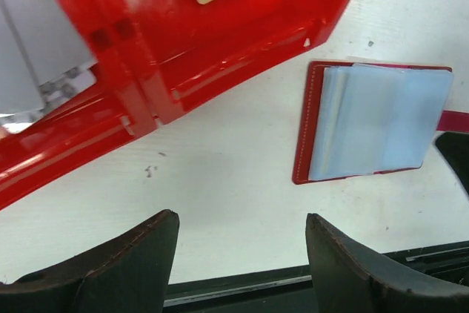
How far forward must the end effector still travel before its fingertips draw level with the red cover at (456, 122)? 17.6cm
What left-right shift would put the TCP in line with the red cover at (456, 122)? 21.5cm right
